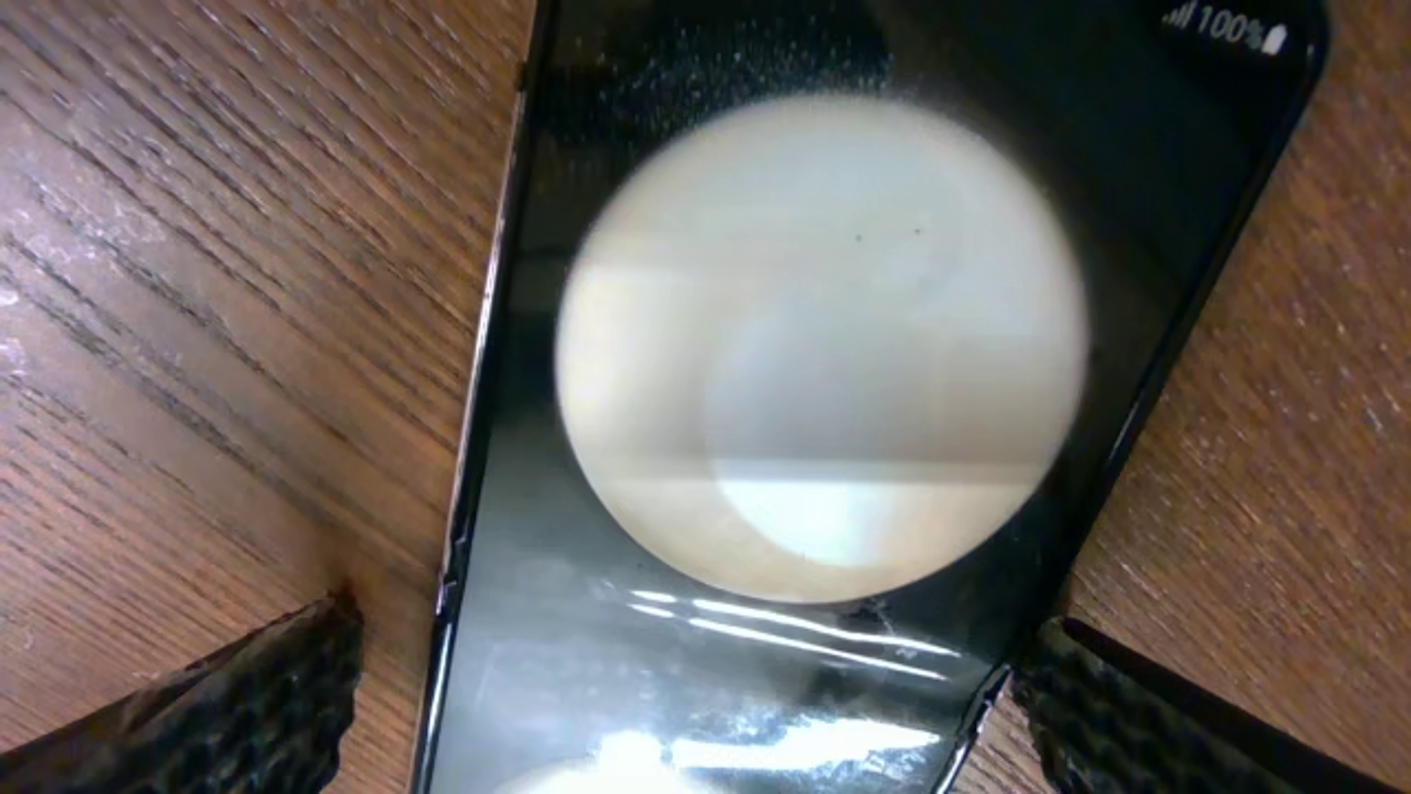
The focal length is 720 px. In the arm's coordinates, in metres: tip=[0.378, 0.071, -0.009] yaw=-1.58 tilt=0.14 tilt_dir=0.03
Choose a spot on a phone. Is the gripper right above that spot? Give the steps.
Phone: pixel (878, 206)
Where the gripper would land: (699, 651)
Gap right in the picture ~ 0.017 m
Gap up in the picture ~ 0.058 m
Picture right, in the arm's axes = (cos(yaw), sin(yaw)) = (cos(-1.58), sin(-1.58)) = (-0.009, -1.000)
Picture up, in the arm's axes = (-sin(yaw), cos(yaw)) = (1.000, -0.009)
Move = gap right * picture right + gap up * picture up = 0.017 * (-0.009, -1.000) + 0.058 * (1.000, -0.009) = (0.058, -0.018) m
Goal = tip + move = (0.378, 0.071) + (0.058, -0.018) = (0.436, 0.053) m
Distance to move = sqrt(0.058**2 + (-0.018)**2) = 0.061 m
Lined up (within 0.02 m)? 0.061 >= 0.02, so no
